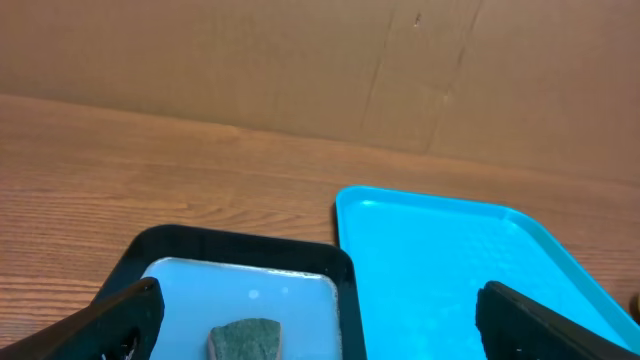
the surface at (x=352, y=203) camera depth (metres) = 0.438
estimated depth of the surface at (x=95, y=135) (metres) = 0.470
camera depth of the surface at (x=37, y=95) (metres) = 0.547
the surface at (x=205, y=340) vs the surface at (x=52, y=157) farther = surface at (x=52, y=157)
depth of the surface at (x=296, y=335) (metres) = 0.259
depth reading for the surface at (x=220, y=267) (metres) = 0.300
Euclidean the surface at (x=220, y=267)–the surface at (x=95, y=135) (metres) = 0.326
